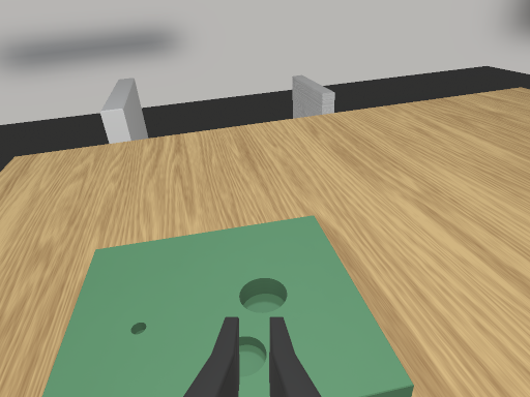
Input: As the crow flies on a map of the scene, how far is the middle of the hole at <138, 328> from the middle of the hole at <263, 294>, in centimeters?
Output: 8.5 cm
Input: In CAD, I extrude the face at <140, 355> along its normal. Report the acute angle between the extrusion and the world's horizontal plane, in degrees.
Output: 90 degrees
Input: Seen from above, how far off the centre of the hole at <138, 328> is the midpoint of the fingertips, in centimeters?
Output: 11.9 cm
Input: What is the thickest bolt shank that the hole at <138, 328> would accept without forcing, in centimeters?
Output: 1.0 cm
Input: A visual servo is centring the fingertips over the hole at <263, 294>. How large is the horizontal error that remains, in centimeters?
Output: 10.9 cm
